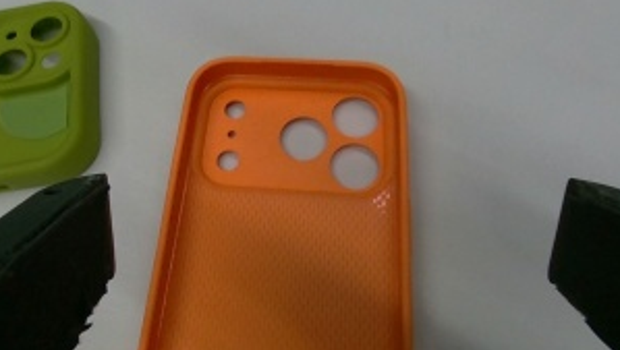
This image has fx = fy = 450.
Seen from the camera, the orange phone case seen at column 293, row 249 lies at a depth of 14cm.
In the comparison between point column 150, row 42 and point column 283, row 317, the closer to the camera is point column 283, row 317.
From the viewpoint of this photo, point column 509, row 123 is 16cm away.
